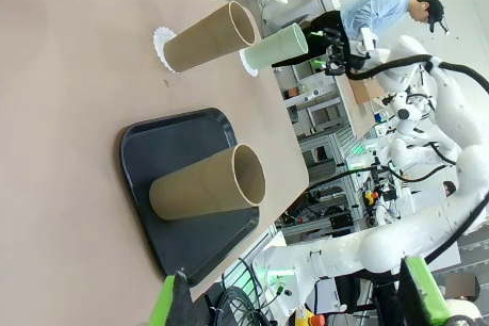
* **farther object (the black tray | the cup at pixel (222, 182)):** the black tray
* **the cup at pixel (222, 182) - width:** 0.071 m
* **the cup at pixel (222, 182) end-to-end length:** 0.172 m
* **Euclidean the black tray at pixel (191, 245)–the cup at pixel (222, 182):** 0.180 m
